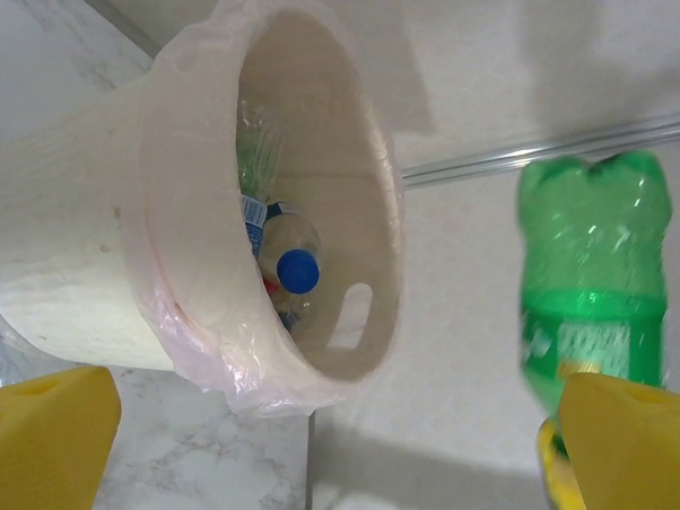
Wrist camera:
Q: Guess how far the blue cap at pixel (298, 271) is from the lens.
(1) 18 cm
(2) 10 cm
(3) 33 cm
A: (3)
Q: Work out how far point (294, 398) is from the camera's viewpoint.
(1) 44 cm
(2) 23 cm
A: (2)
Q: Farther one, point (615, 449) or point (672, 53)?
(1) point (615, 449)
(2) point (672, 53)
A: (2)
